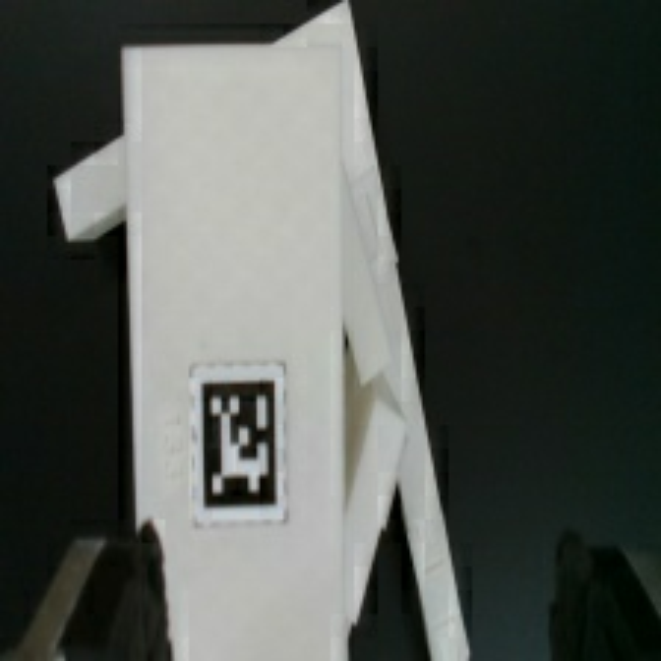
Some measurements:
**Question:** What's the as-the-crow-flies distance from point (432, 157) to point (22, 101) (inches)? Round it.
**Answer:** Around 10in.

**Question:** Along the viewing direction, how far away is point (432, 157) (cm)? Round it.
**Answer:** Around 28cm.

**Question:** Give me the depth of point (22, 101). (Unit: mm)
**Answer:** Around 280mm.

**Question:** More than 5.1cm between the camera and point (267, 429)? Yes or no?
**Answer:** Yes.

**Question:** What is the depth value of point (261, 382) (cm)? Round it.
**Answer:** Around 13cm.

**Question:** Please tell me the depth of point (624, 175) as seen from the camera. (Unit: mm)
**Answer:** Around 282mm.

